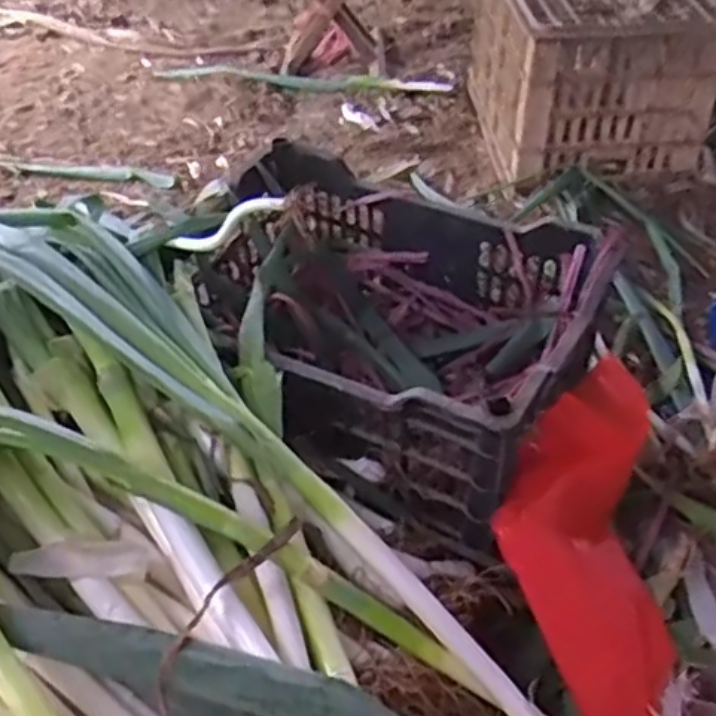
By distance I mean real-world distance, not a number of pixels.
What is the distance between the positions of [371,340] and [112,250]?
0.35 meters

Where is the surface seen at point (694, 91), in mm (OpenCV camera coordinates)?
(555, -439, 1359)

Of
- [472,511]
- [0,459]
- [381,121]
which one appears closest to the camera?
[0,459]

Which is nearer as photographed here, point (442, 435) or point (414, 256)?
point (442, 435)

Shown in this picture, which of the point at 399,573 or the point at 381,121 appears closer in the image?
the point at 399,573

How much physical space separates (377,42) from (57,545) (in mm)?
1652

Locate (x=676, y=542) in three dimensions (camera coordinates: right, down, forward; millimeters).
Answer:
(326, 189, 854)

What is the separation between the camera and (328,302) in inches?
42.49

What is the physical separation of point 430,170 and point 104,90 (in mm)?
808

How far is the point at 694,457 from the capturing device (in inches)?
38.81

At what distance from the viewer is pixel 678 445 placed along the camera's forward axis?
1006 mm

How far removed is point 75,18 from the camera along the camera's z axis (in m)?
2.11

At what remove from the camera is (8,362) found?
746mm

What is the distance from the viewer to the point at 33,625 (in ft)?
1.77

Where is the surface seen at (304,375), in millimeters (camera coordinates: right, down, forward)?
(-52, 17, 807)

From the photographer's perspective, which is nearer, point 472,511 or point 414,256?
point 472,511

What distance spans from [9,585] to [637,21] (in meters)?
1.15

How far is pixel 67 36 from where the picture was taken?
2061mm

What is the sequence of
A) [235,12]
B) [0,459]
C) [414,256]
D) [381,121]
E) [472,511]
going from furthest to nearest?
[235,12], [381,121], [414,256], [472,511], [0,459]

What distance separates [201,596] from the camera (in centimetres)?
61.6

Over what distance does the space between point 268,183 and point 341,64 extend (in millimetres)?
1001

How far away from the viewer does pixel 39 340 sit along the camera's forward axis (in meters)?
0.76

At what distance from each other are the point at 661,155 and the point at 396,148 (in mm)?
481
